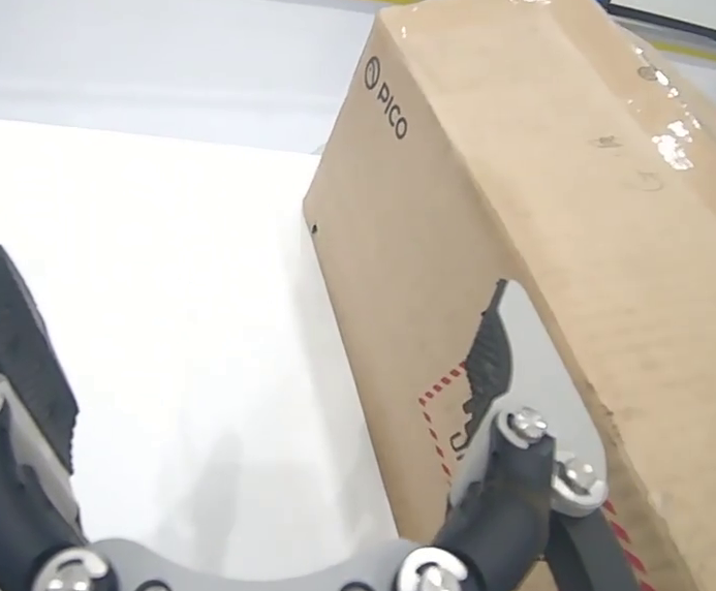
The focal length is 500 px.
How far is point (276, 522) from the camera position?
0.877 feet

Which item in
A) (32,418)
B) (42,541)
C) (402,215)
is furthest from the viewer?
(402,215)

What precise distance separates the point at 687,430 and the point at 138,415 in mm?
244

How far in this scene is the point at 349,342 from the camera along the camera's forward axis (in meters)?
0.336

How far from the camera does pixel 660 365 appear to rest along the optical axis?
0.189 metres

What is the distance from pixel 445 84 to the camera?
24.4cm

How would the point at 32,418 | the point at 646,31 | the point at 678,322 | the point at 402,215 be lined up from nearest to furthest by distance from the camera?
the point at 32,418 < the point at 678,322 < the point at 402,215 < the point at 646,31

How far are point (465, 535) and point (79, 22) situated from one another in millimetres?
1831

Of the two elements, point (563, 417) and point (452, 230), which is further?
point (452, 230)

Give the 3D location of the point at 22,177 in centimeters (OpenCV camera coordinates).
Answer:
(-24.2, -8.6, 31.3)

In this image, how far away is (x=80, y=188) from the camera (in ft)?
1.078

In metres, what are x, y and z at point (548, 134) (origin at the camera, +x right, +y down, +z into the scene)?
(0.084, -0.072, 0.236)

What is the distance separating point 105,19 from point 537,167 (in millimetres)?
1733

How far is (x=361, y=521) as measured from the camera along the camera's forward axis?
286mm

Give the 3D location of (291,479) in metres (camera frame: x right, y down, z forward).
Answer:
(-0.037, 0.104, 0.283)

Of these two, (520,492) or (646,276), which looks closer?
(520,492)

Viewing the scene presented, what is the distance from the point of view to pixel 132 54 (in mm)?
1375

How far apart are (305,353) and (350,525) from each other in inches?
4.09

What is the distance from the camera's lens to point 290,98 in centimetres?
151.4

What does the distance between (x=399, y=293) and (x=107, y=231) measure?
0.205m

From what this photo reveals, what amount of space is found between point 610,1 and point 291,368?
3263 millimetres

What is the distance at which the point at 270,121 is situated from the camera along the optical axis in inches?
55.63

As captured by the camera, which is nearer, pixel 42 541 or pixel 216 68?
pixel 42 541
